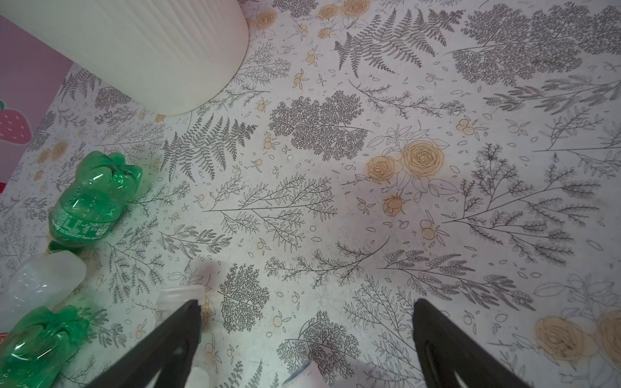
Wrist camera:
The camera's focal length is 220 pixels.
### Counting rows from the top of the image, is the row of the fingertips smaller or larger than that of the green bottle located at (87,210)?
Larger.

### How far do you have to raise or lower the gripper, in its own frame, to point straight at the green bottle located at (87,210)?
5.3 cm down.

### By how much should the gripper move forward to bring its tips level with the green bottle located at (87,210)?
About 16.5 cm.

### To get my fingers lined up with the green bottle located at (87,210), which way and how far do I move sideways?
26.3 cm to the left.

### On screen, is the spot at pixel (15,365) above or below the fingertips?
Below.

